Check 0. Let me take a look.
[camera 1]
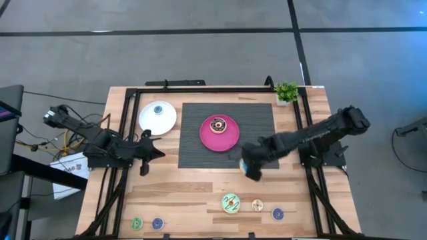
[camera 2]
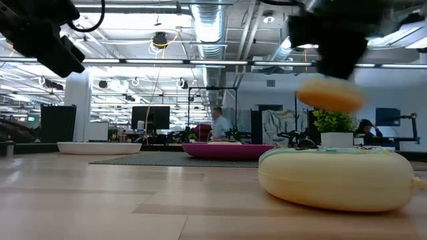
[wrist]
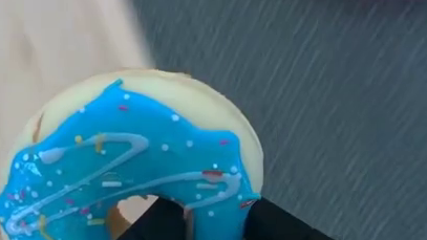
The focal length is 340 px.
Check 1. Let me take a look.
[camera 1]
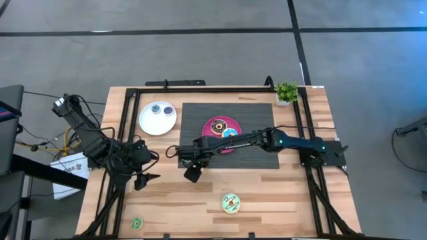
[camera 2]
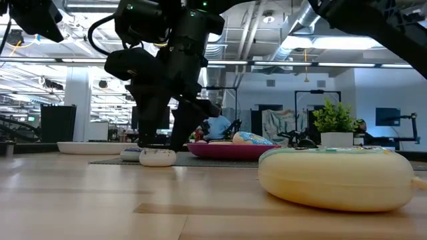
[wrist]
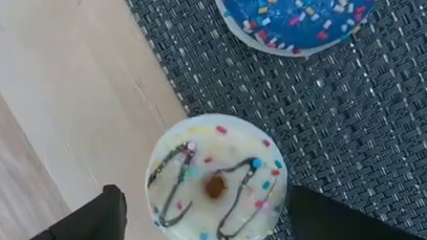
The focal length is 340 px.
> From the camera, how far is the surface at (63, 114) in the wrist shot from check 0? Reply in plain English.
The camera is 7.9 centimetres from the surface at (63, 114) in the wrist shot from check 0.
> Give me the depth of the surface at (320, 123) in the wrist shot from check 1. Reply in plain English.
Looks like 12.1 centimetres.
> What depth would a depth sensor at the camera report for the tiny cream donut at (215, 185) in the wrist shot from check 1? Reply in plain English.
Its depth is about 11.1 centimetres.
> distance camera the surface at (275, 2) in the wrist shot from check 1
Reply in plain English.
It's 9.8 centimetres away.
